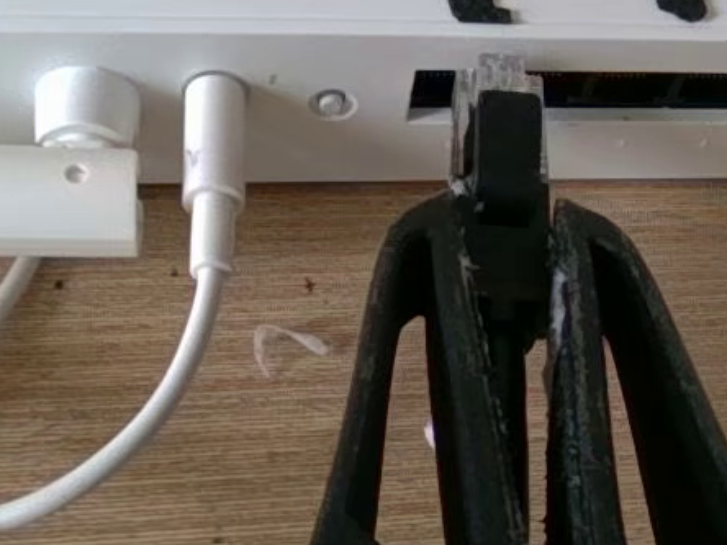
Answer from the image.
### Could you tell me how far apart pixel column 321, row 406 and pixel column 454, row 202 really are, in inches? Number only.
1.6

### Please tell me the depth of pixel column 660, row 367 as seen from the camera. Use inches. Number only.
3.9

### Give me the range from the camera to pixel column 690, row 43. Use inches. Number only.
5.6

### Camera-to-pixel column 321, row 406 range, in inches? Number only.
5.8

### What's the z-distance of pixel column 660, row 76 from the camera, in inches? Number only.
6.1

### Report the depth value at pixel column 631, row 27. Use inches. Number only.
5.6

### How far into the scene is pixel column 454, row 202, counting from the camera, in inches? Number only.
4.7

